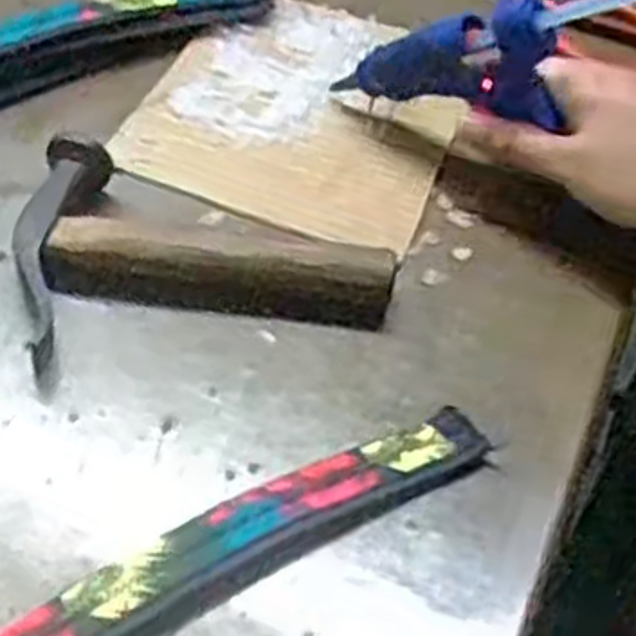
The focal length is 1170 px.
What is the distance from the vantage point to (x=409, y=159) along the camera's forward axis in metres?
0.59

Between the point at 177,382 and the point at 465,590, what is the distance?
140 millimetres

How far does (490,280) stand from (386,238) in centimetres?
5.1

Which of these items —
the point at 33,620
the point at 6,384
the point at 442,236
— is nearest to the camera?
the point at 33,620

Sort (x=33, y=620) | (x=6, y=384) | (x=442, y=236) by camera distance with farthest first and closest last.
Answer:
(x=442, y=236) → (x=6, y=384) → (x=33, y=620)

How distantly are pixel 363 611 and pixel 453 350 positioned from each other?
0.442 ft

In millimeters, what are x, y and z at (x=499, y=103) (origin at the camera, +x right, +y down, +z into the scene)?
(84, -100, 551)

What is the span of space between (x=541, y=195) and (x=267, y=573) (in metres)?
0.24

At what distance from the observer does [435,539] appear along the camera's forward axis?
455 millimetres

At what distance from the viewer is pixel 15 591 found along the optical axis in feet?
1.40

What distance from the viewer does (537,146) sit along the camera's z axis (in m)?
0.55

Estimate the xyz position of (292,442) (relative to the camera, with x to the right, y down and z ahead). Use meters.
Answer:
(-0.011, 0.049, 0.479)

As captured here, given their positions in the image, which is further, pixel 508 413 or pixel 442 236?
pixel 442 236

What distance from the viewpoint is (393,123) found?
613 mm

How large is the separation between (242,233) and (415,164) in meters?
0.10

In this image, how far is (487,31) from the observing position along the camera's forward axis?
0.54 meters

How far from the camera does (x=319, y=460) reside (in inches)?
18.65

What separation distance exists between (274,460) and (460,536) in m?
0.07

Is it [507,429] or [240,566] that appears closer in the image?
[240,566]

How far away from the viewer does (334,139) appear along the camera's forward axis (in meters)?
0.60

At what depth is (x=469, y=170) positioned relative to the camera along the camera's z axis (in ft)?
1.89

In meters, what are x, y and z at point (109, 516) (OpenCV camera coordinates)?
(-0.080, 0.076, 0.451)

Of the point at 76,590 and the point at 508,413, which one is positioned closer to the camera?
the point at 76,590
